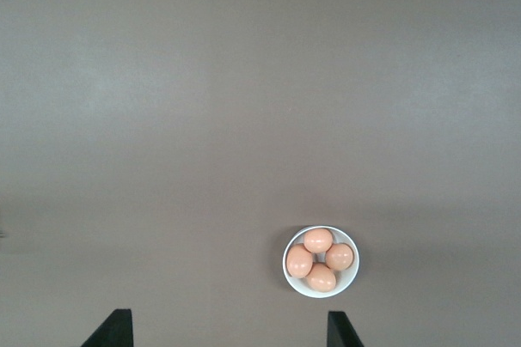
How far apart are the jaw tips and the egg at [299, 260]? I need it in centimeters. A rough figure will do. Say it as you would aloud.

thirty-six centimetres

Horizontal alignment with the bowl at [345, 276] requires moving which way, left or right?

right

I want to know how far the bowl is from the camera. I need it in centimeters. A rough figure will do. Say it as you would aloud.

fifty-three centimetres

